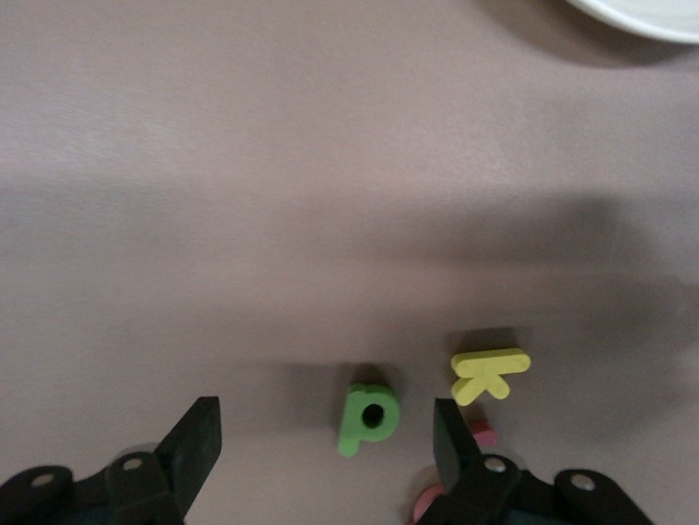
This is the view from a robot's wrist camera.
The plate at (671, 21): how far above or below the gripper axis, as the wrist camera sees it? Round it. Spell it out.
Fifteen centimetres up
How much do the fingers need to go left or right to get in line with the plate at (671, 21)? Round it. Spell it out.
Twelve centimetres right
